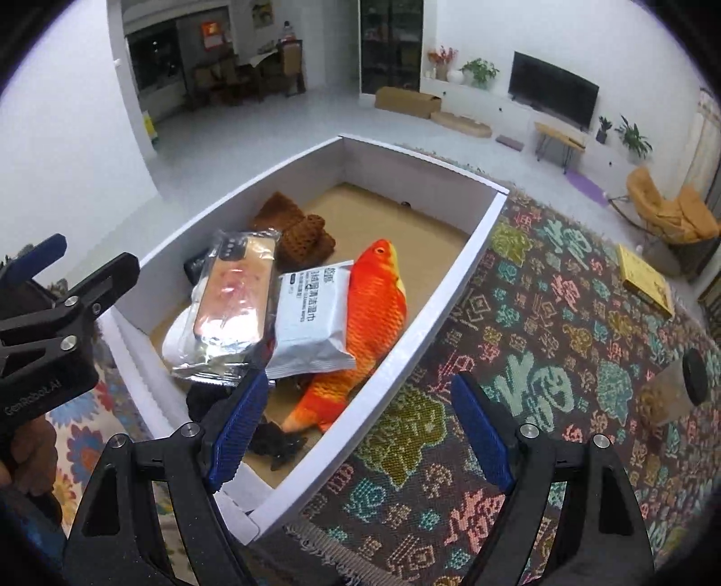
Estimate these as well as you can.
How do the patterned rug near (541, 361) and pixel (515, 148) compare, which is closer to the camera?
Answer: The patterned rug near (541, 361)
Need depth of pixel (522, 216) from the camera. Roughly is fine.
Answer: 47 cm
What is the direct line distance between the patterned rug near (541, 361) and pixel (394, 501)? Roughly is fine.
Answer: 24 cm
